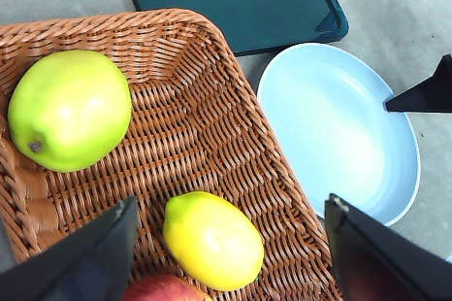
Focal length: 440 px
### Tell me how to nudge the arm so it's aiming right at the lemon. A rough figure will do. Say it as you would aloud.
One centimetre to the left and ten centimetres down.

### How far in the gripper's pointing direction does the lemon lie beyond the fingertips? A rough figure will do. Say it as you would aloud.
Thirteen centimetres.

### Which is closer to the manipulator's fingertips, the basket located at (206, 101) or the plate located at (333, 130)?
The basket.

